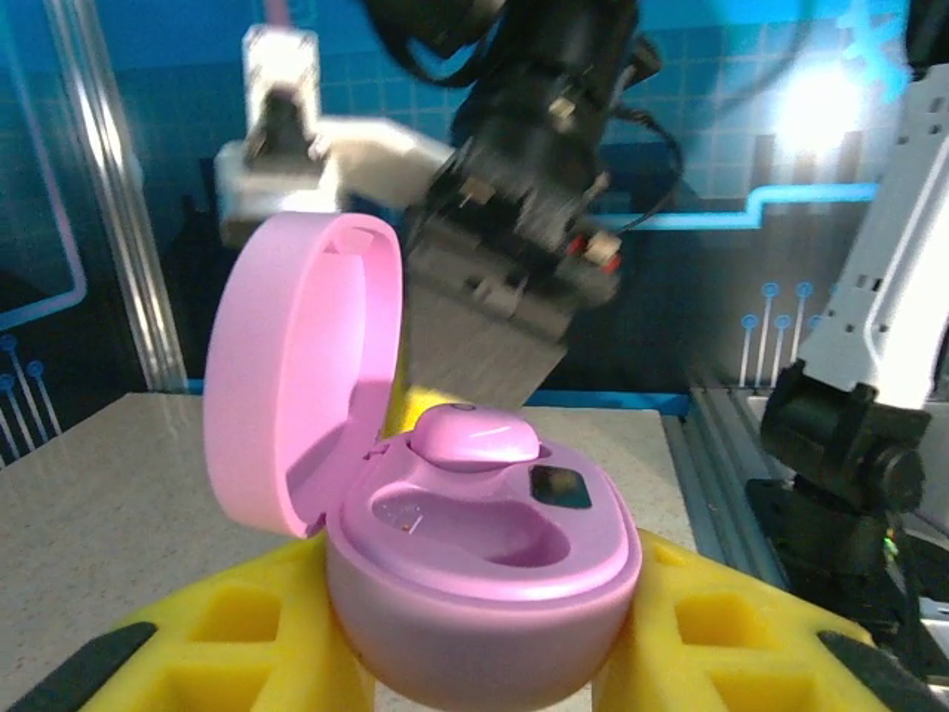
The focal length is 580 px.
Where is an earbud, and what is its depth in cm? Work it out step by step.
Location: (463, 438)
Edge pixels: (411, 437), (537, 437)
Apparent span = 537 − 411 = 126 px
Physical span ≈ 2.0 cm
Depth = focal length × physical span / apparent span = 580 × 2.0 / 126 = 9.2 cm
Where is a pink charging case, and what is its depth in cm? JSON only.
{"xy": [447, 600], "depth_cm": 5.5}
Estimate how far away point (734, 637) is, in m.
0.066
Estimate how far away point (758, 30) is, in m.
0.576
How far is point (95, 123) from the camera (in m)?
0.698
